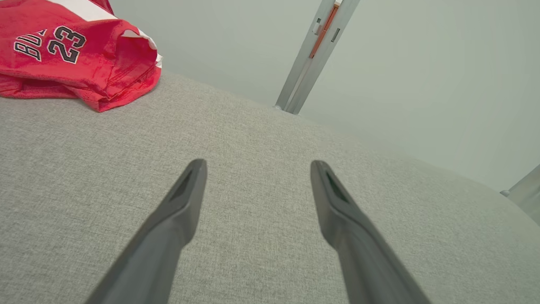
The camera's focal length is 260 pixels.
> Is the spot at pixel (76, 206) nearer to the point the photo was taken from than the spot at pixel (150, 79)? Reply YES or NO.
YES
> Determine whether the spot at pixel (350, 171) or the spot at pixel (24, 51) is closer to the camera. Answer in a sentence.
Weighing the spot at pixel (350, 171) against the spot at pixel (24, 51) for camera distance, the nearer is the spot at pixel (24, 51).
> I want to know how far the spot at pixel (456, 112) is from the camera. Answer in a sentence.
Seen from the camera, the spot at pixel (456, 112) lies at a depth of 33.4 inches.
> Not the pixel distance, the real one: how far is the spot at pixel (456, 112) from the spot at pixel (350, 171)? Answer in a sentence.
Going straight from the spot at pixel (456, 112) to the spot at pixel (350, 171) covers 27.0 inches.
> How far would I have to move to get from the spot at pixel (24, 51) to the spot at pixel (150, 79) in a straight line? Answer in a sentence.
The distance from the spot at pixel (24, 51) to the spot at pixel (150, 79) is 5.5 inches.
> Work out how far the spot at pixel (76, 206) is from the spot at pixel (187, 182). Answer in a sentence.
The 3D distance between the spot at pixel (76, 206) and the spot at pixel (187, 182) comes to 5.9 inches.
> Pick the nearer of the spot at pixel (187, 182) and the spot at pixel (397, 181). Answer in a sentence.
Between the spot at pixel (397, 181) and the spot at pixel (187, 182), the nearer to the camera turns out to be the spot at pixel (187, 182).
